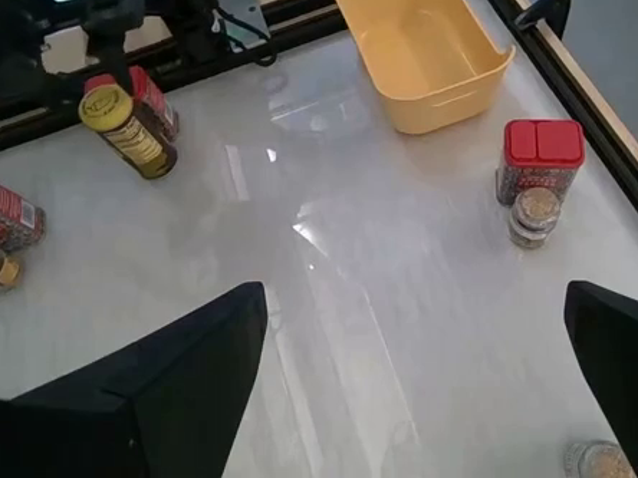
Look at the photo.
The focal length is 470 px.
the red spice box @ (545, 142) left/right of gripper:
right
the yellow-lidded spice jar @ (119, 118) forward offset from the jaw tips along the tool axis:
36.4 cm
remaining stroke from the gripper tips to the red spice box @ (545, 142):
30.5 cm
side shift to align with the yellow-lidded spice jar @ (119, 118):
26.1 cm to the left
